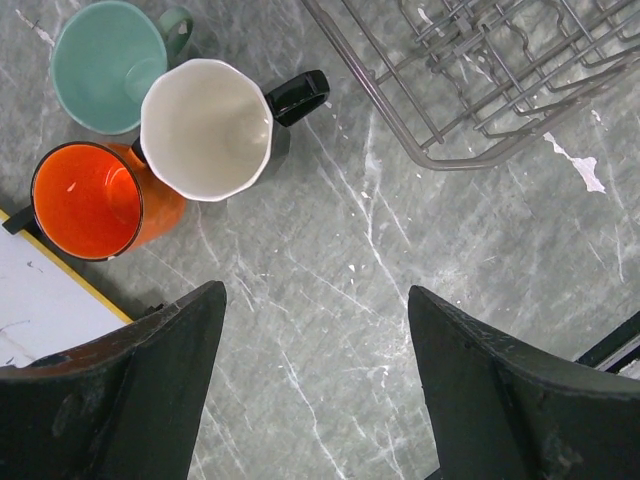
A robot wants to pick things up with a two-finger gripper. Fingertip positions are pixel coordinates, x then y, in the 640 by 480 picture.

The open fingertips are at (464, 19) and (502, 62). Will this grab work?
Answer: Yes

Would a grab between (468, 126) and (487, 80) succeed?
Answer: No

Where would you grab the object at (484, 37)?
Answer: [[476, 62], [492, 11]]

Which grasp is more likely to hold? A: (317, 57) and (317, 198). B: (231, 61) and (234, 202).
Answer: B

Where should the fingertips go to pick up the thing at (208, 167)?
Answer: [[244, 202], [246, 62]]

